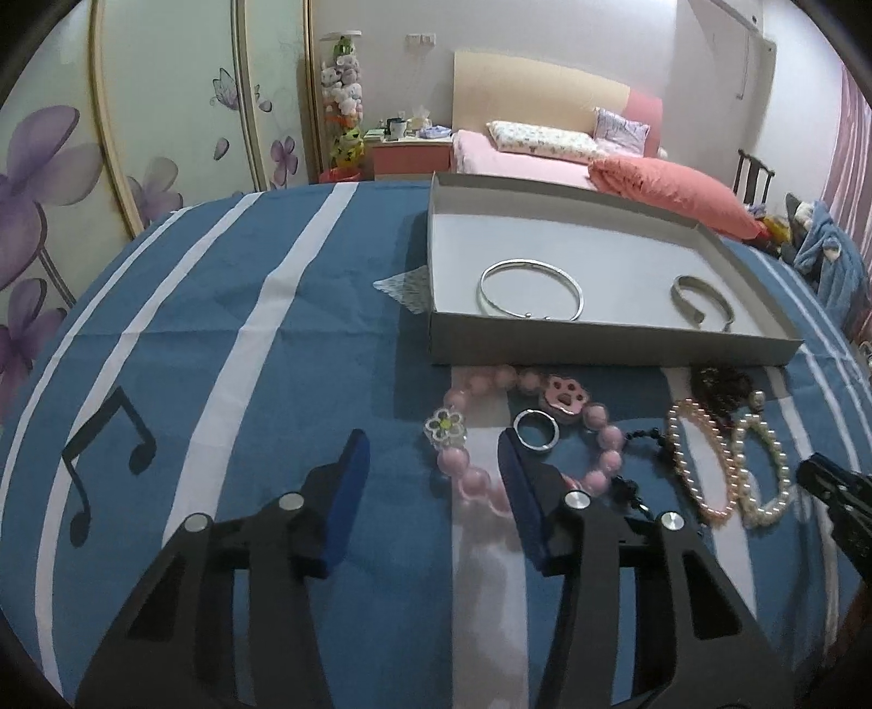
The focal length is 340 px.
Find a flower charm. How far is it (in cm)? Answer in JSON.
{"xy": [446, 429], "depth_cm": 13.8}
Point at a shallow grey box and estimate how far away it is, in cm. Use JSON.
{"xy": [625, 250], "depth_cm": 26.7}
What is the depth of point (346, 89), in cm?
141.0
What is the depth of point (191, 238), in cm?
28.0
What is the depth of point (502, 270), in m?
0.228
